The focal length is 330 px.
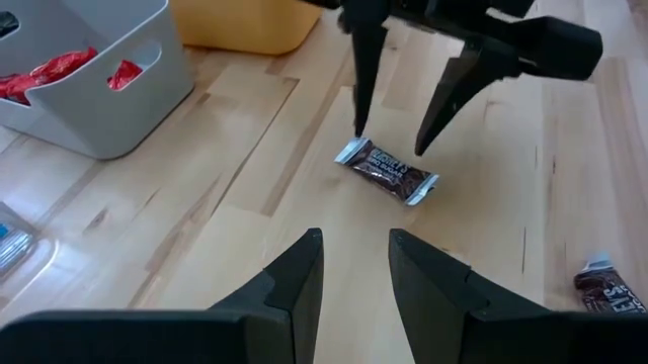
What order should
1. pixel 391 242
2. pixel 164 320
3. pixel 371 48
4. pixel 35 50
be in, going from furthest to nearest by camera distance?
pixel 35 50 → pixel 371 48 → pixel 391 242 → pixel 164 320

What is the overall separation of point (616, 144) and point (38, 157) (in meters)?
0.48

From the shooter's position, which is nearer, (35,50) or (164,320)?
(164,320)

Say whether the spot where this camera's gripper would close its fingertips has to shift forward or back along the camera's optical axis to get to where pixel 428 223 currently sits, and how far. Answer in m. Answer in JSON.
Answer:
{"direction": "forward", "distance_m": 0.113}

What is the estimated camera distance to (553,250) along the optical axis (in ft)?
0.67

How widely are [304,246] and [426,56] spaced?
0.31m

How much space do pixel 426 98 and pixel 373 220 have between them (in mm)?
139

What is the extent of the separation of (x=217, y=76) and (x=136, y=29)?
3.91 inches

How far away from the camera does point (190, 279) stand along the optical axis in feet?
0.70

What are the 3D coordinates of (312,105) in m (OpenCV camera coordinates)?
(-0.013, -0.074, 0.304)

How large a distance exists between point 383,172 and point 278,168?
0.08m

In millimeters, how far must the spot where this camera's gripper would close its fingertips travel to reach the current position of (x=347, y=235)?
114

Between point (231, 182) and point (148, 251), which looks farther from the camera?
point (231, 182)

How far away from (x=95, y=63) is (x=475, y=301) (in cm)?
27.7

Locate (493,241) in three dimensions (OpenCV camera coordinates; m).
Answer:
(0.108, 0.036, 0.211)

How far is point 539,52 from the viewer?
182 millimetres

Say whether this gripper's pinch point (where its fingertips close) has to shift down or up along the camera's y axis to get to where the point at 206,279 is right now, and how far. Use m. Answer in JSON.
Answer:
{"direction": "down", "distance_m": 0.042}

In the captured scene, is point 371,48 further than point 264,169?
No

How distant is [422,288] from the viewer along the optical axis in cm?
7.7

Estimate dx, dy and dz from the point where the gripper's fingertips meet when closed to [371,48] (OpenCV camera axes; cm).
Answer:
(1.7, -10.2, 8.8)

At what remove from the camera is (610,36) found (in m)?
0.33

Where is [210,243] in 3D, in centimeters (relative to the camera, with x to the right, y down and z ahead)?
(-8.1, 4.0, 22.7)

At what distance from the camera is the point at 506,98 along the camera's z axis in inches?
11.44

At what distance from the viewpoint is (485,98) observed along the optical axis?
0.957 feet

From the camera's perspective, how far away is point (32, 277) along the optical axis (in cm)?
22.1

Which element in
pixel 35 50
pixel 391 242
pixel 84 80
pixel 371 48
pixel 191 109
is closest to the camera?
pixel 391 242

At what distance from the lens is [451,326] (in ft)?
0.21
